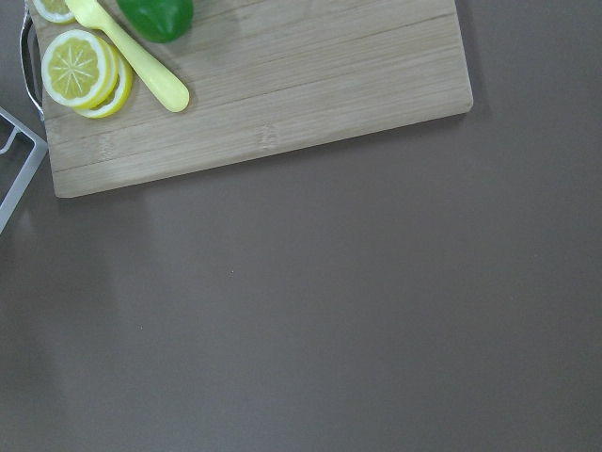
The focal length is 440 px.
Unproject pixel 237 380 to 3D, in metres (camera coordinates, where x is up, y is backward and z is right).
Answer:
(-0.119, -0.341, -0.050)

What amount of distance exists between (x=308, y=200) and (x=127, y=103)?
0.161m

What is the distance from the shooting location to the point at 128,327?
361mm

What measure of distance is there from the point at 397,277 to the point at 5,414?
0.364 metres

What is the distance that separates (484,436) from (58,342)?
0.346m

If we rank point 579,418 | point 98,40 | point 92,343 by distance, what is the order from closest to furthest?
point 579,418 < point 98,40 < point 92,343

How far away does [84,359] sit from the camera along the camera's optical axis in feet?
1.212

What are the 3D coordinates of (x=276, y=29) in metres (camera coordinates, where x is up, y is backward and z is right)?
(0.144, -0.317, -0.018)

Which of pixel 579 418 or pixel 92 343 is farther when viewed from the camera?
pixel 92 343

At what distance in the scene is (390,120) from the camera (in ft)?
0.993

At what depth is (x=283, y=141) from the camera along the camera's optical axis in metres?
0.317

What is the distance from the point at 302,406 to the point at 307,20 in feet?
0.930

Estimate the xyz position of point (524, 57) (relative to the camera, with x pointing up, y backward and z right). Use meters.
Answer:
(0.116, -0.298, 0.152)

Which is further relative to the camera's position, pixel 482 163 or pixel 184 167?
pixel 184 167

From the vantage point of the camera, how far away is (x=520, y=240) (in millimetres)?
299

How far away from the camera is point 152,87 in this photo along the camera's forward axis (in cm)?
32.7

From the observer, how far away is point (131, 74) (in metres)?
0.337

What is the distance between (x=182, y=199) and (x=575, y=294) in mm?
292

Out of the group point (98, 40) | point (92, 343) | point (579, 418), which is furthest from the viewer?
point (92, 343)

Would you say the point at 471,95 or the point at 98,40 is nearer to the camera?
the point at 471,95

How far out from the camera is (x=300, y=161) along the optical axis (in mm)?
330

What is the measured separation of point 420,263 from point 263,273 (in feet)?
0.384

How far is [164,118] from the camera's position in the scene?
33.6 centimetres
